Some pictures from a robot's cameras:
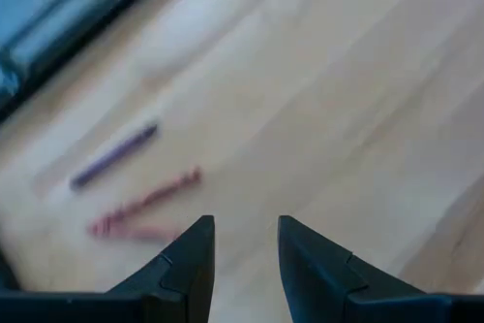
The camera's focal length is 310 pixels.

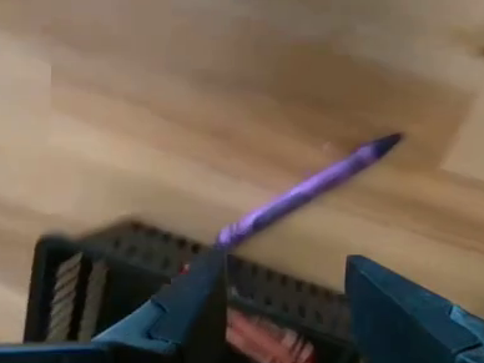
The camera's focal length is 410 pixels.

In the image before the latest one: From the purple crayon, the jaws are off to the right as seen in the photo.
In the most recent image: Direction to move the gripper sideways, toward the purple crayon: right.
